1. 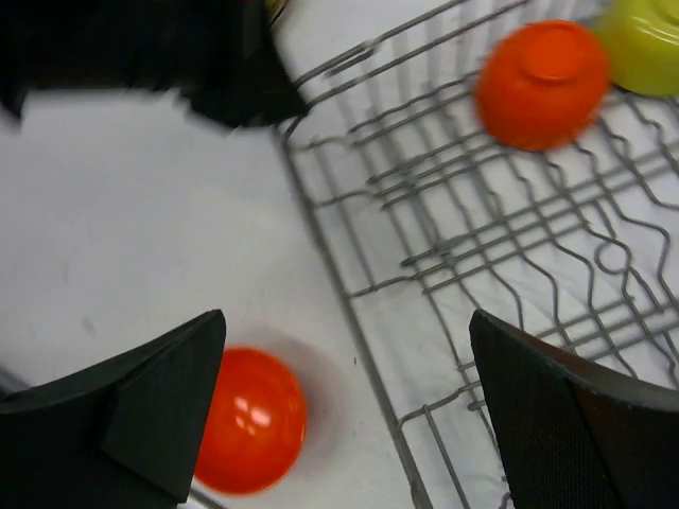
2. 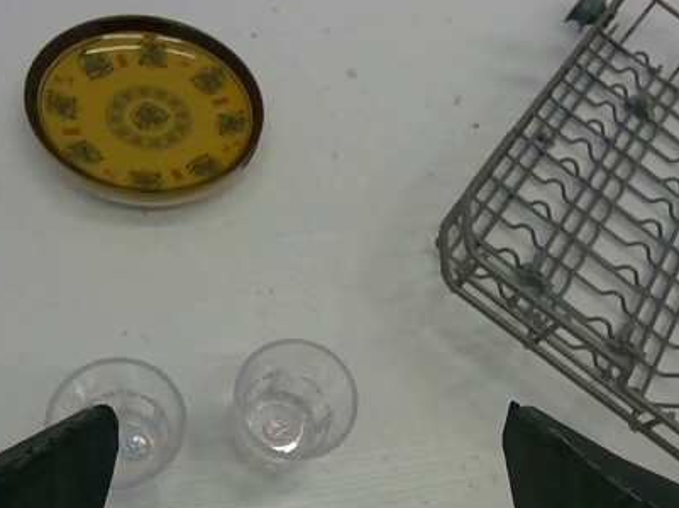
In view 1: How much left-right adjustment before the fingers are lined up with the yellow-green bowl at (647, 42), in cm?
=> 23.3 cm right
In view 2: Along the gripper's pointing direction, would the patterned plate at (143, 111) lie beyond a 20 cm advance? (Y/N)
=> Y
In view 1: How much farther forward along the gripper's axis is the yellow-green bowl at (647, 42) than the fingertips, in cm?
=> 25.3 cm
